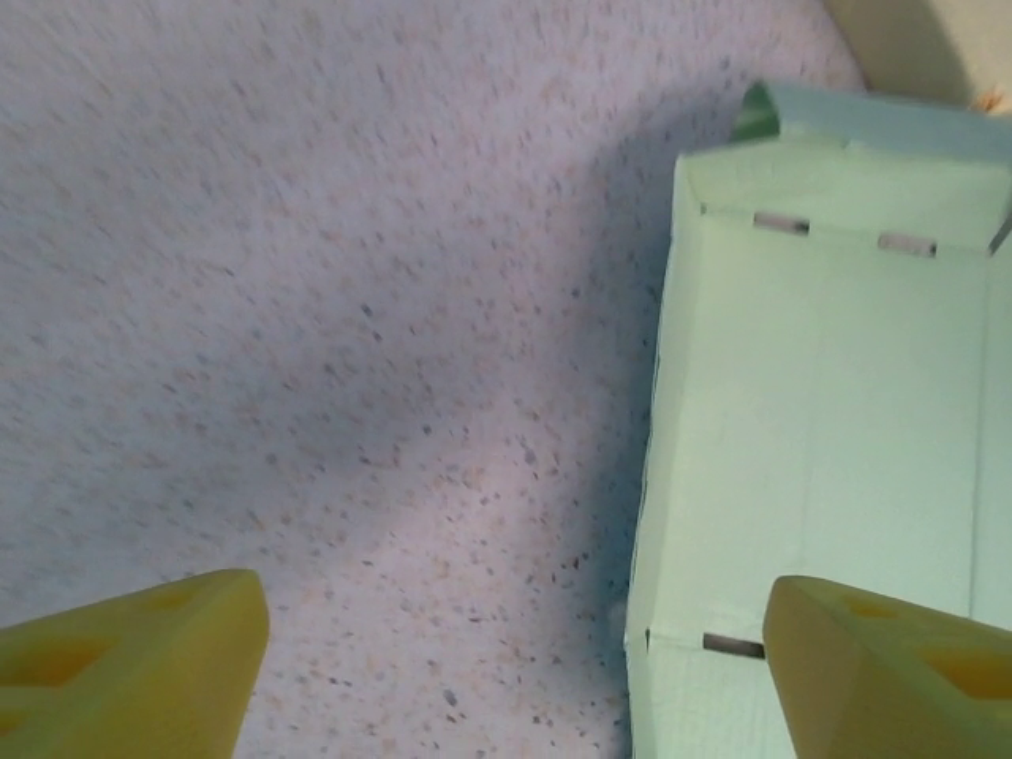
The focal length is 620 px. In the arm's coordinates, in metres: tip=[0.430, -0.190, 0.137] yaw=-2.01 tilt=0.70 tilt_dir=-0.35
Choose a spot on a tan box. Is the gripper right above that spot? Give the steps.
Tan box: at (940, 51)
Going straight down, the gripper lands at: (546, 557)
Gap right in the image ≈ 0.129 m
Gap up in the image ≈ 0.157 m
Image right, in the arm's axes = (cos(yaw), sin(yaw)) = (cos(-2.01), sin(-2.01)) = (-0.425, -0.905)
Image up, in the arm's axes = (-sin(yaw), cos(yaw)) = (0.905, -0.425)
Move = gap right × image right + gap up × image up = 0.129 × (-0.425, -0.905) + 0.157 × (0.905, -0.425) = (0.087, -0.183) m
Goal = tip + move = (0.430, -0.190) + (0.087, -0.183) = (0.517, -0.373) m
Length of the move = √(0.087² + (-0.183)²) = 0.203 m
Lined up (within 0.02 m)? 0.203 ≥ 0.02, so no
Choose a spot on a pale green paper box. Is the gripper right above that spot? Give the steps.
Pale green paper box: at (830, 435)
Going straight down, the gripper lands at: (546, 557)
Gap right in the image ≈ 0.098 m
Gap up in the image ≈ 0.040 m
Image right, in the arm's axes = (cos(yaw), sin(yaw)) = (cos(-2.01), sin(-2.01)) = (-0.425, -0.905)
Image up, in the arm's axes = (-sin(yaw), cos(yaw)) = (0.905, -0.425)
Move = gap right × image right + gap up × image up = 0.098 × (-0.425, -0.905) + 0.040 × (0.905, -0.425) = (-0.005, -0.106) m
Goal = tip + move = (0.430, -0.190) + (-0.005, -0.106) = (0.425, -0.296) m
Length of the move = √((-0.005)² + (-0.106)²) = 0.106 m
Lined up (within 0.02 m)? 0.106 ≥ 0.02, so no
